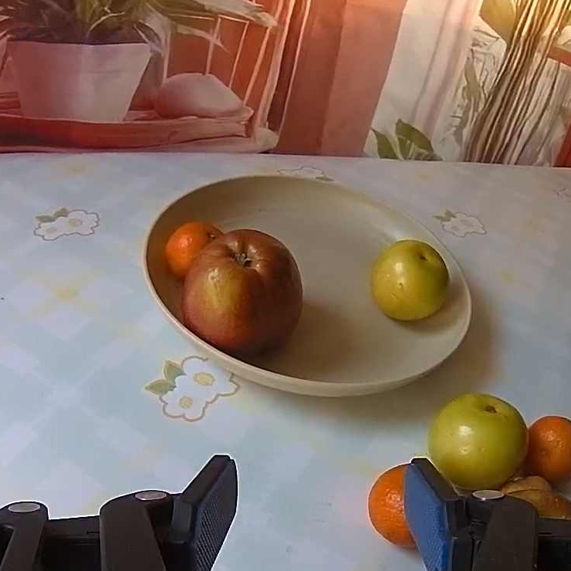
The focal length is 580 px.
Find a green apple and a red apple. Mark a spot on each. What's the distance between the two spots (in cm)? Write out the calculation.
Green apple: pixel (407, 280), depth ≈ 32.2 cm
Red apple: pixel (244, 301), depth ≈ 26.3 cm
Offset in the image plane ≈ 8.5 cm
Depth offset = 32.2 - 26.3 = 5.9 cm
Straight-line distance = √(offset in the image plane² + depth offset²) = √(8.5² + 5.9²) = 10.3 cm
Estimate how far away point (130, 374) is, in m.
0.281
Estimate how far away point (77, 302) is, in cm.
30.9
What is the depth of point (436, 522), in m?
0.111
